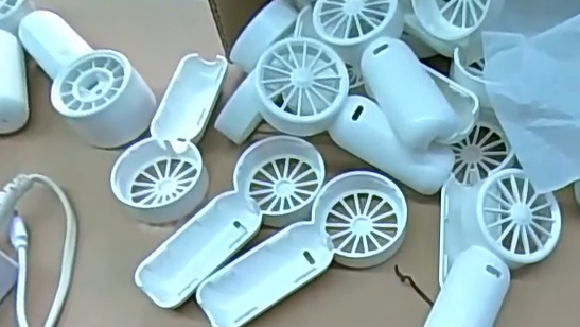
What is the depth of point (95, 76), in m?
0.363
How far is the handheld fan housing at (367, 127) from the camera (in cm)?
32.8
